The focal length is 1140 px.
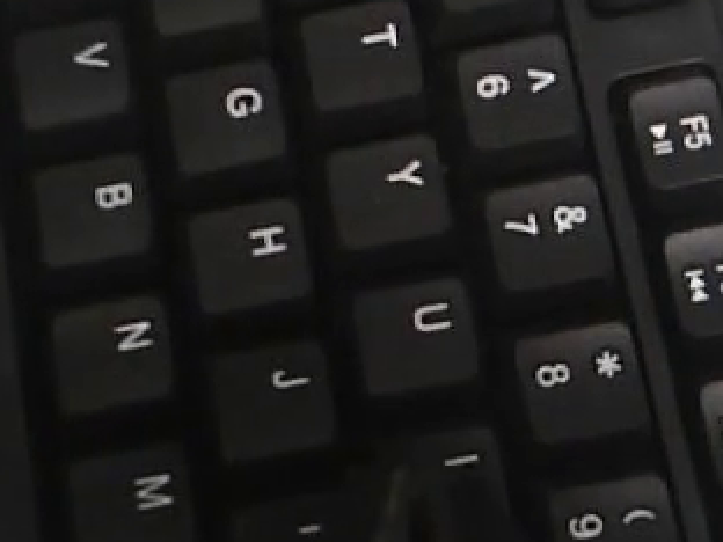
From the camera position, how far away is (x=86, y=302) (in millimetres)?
149

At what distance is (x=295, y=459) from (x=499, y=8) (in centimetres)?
6.4

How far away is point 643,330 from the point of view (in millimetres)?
142

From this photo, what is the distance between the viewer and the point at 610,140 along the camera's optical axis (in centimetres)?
14.8

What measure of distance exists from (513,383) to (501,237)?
0.018m

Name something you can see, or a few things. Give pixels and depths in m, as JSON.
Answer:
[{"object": "keyboard", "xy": [198, 128], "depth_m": 0.151}]

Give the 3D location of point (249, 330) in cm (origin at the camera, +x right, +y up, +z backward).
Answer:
(-1.4, -0.8, -14.6)

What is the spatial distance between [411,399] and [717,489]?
38 mm

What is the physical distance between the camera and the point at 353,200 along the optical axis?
0.481ft

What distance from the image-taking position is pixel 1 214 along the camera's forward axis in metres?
0.152

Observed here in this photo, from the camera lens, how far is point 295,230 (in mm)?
147

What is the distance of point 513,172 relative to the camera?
148mm

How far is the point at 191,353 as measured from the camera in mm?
146

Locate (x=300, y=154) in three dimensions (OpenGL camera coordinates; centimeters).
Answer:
(-0.8, 1.5, -15.2)
